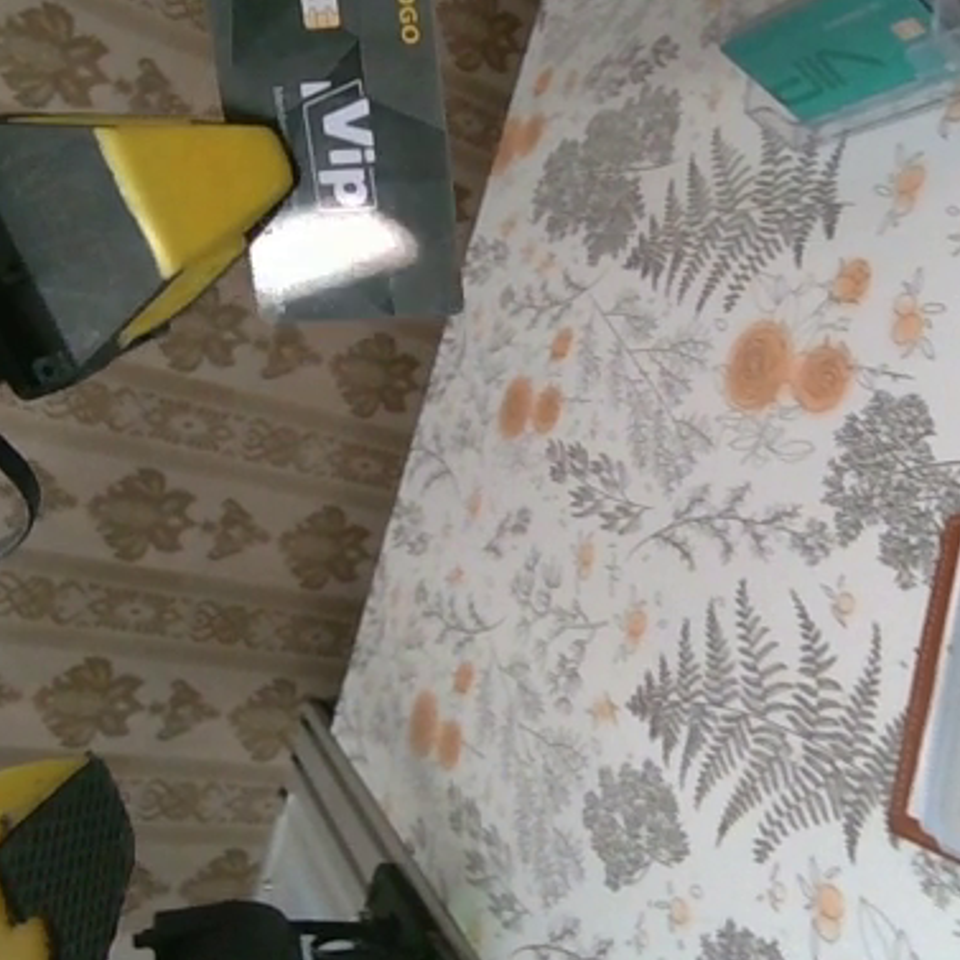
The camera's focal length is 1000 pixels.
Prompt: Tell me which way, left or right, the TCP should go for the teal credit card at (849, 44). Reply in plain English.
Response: Aligning the TCP with the teal credit card at (849, 44) requires a shift to the right.

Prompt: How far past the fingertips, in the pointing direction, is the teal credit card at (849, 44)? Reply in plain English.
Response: The forward distance from the fingertips along the gripper's pointing direction to the teal credit card at (849, 44) is 33.2 cm.

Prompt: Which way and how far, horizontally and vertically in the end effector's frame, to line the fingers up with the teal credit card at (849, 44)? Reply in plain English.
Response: To center the teal credit card at (849, 44) on the tool axis, the gripper moves 9.4 cm to the right and 4.2 cm up.

